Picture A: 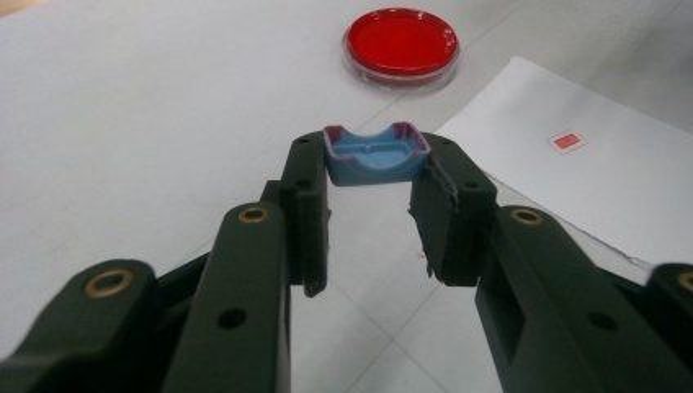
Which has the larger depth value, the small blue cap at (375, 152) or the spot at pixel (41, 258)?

I'd go with the spot at pixel (41, 258).

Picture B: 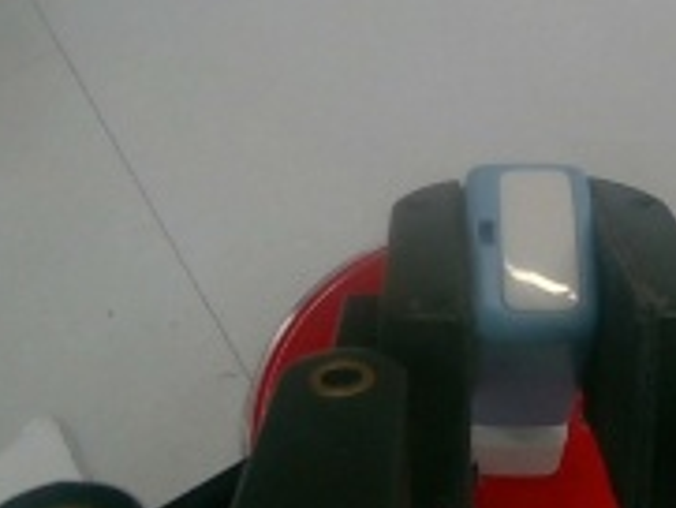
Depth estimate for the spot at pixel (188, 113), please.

About 20.7 centimetres from the camera.

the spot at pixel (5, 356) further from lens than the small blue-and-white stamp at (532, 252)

yes

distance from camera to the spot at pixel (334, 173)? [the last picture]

Somewhere near 19.1 centimetres.

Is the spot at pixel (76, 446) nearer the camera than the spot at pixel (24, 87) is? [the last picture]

yes

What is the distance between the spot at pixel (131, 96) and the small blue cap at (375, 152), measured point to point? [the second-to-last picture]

Roughly 21.4 centimetres in a straight line.

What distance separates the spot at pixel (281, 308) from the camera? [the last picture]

The camera is 17.6 centimetres from the spot at pixel (281, 308).

